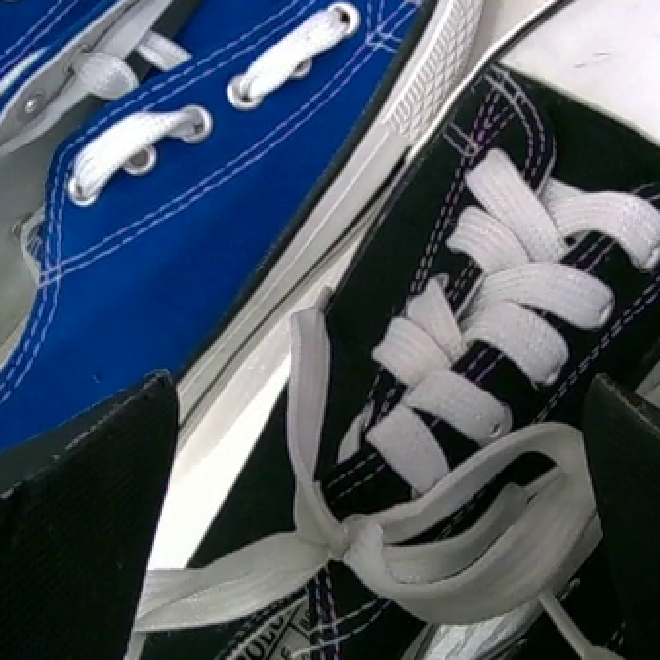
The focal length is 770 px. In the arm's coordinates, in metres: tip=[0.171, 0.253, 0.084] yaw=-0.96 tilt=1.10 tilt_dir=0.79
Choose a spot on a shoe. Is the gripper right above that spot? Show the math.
Shoe: at (551, 248)
Spot straight below the gripper: (380, 395)
Error right in the image ~ 0.033 m
Error up in the image ~ 0.031 m
Image right, in the arm's axes = (cos(yaw), sin(yaw)) = (cos(-0.96), sin(-0.96)) = (0.574, -0.819)
Image up, in the arm's axes = (-sin(yaw), cos(yaw)) = (0.819, 0.574)
Move = error right * image right + error up * image up = 0.033 * (0.574, -0.819) + 0.031 * (0.819, 0.574) = (0.044, -0.009) m
Target = tip + move = (0.171, 0.253) + (0.044, -0.009) = (0.215, 0.244) m
Distance to move = sqrt(0.044**2 + (-0.009)**2) = 0.045 m
Lined up (within 0.02 m)? 0.045 >= 0.02, so no
